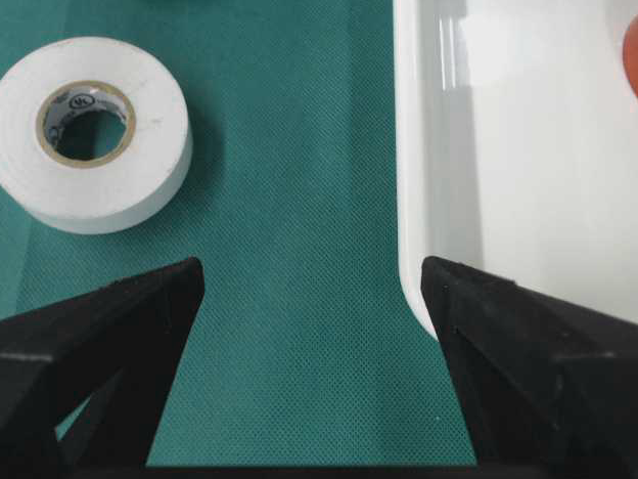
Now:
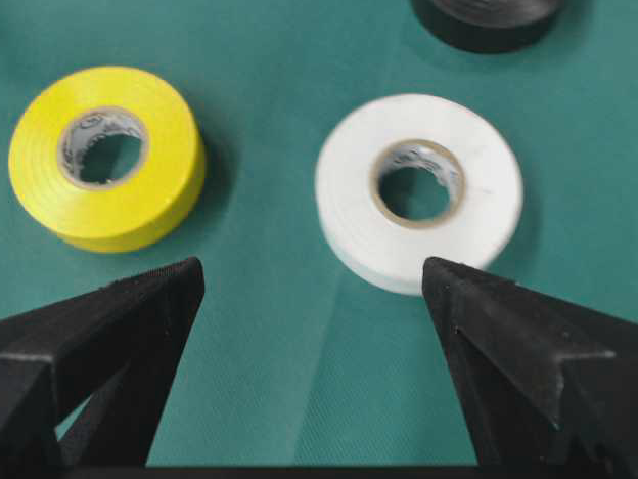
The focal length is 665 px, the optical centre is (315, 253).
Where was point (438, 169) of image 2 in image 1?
[116, 108]
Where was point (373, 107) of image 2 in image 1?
[35, 56]
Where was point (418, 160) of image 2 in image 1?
[95, 102]
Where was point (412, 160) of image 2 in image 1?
[89, 103]
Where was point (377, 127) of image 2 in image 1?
[41, 74]
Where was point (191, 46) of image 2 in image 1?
out of view
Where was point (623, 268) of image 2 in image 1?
[303, 175]
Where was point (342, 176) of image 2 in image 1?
[8, 128]
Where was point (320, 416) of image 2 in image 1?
hidden
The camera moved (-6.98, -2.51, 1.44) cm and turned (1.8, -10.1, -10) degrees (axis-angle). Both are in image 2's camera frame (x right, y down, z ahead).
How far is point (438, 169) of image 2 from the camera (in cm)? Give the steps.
Same point in image 1: (116, 108)
Lens distortion: small
Without the rotation = (116, 108) rotated by (-1.8, 10.1, 10) degrees = (264, 113)
Disparity in x = 264 - 438 = -174 px
Pixels from centre = 264 - 315 = -51 px
Depth = (focal length * move right - pixels from centre * move ahead) / disparity = (665 * (-6.98) - (-51) * 1.44) / (-174) = (-4641.7 - (-73.44)) / (-174) = -4568.26 / (-174) = 26.3 cm
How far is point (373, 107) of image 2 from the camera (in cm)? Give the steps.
Same point in image 1: (35, 56)
Lens distortion: small
Without the rotation = (35, 56) rotated by (-1.8, 10.1, 10) degrees = (200, 55)
Disparity in x = 200 - 373 = -173 px
Pixels from centre = 200 - 315 = -115 px
Depth = (focal length * move right - pixels from centre * move ahead) / disparity = (665 * (-6.98) - (-115) * 1.44) / (-173) = (-4641.7 - (-165.6)) / (-173) = -4476.1 / (-173) = 25.9 cm
